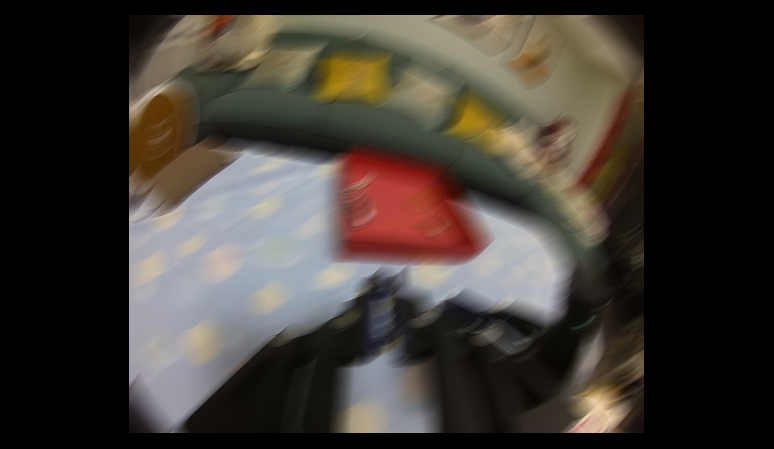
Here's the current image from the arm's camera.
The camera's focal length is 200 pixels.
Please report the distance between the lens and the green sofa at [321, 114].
About 77.3 cm

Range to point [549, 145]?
About 153.3 cm

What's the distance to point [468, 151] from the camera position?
About 102.2 cm

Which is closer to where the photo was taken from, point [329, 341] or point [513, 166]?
Point [329, 341]

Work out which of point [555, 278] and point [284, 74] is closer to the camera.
Point [555, 278]

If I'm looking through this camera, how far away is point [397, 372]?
About 18.4 cm

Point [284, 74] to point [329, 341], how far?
About 135.9 cm

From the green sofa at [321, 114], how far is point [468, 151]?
About 81.4 cm

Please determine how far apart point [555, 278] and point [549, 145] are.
About 201.7 cm

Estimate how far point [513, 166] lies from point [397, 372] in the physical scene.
About 150.1 cm

